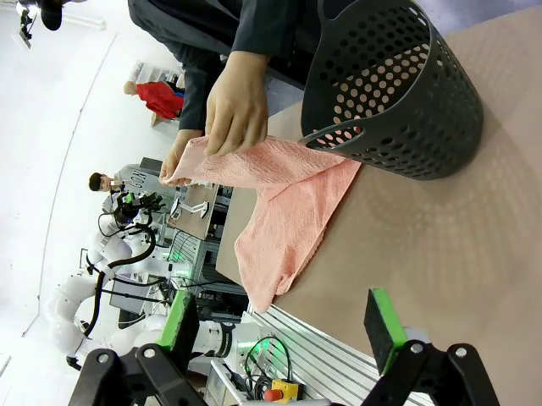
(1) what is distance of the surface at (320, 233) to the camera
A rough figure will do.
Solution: The surface at (320, 233) sits about 0.6 m away.
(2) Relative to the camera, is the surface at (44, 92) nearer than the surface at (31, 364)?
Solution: No
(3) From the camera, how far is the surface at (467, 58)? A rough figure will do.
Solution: About 0.4 m from the camera.
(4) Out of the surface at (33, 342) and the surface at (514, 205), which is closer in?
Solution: The surface at (514, 205) is nearer the lens.
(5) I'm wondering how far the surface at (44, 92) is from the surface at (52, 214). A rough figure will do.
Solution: That's roughly 1.7 m.
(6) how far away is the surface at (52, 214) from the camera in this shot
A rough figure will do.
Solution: It's roughly 3.3 m from the lens.
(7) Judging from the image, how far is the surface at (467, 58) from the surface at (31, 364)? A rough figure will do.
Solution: Approximately 4.2 m.
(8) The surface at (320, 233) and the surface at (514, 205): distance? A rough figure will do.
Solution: That's roughly 0.4 m.
